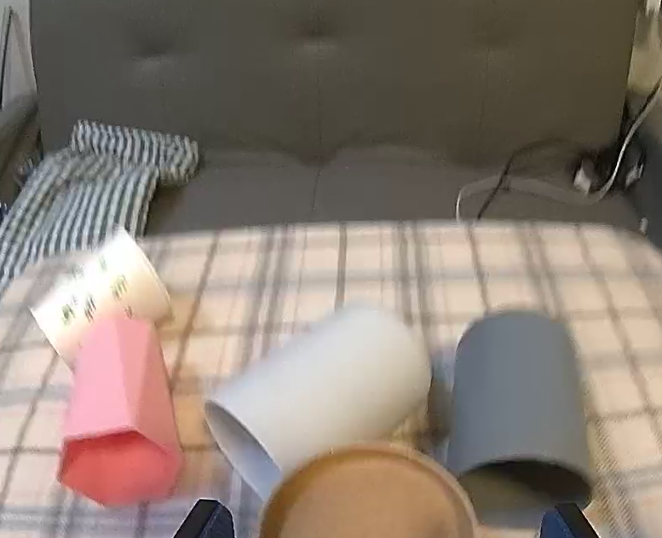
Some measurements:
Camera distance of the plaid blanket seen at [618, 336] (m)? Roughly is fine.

0.34

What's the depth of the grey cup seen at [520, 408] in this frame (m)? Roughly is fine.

0.21

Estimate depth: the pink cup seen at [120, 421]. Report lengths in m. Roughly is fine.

0.22

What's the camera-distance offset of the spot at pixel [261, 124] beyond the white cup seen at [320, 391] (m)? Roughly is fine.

0.72

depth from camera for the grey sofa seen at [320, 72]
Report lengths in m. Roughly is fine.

0.90

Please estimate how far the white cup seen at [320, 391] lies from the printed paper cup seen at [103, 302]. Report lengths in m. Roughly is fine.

0.16

